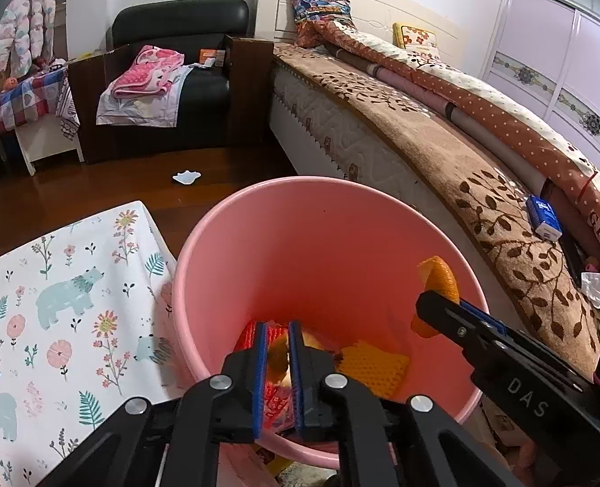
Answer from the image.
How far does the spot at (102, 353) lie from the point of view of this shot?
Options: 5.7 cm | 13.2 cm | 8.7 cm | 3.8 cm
13.2 cm
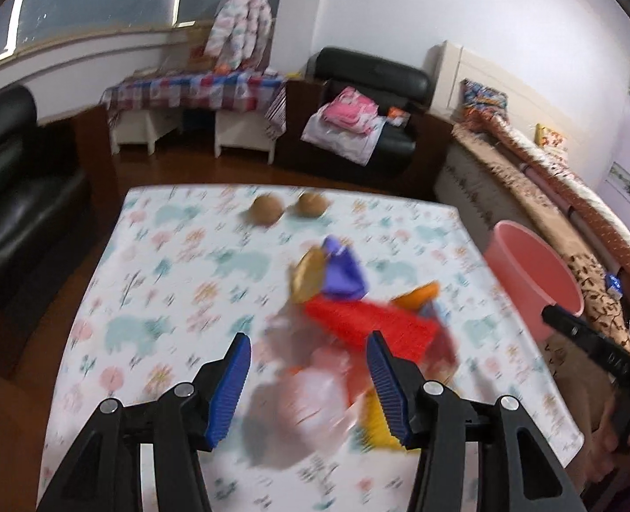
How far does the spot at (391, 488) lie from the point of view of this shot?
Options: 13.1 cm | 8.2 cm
13.1 cm
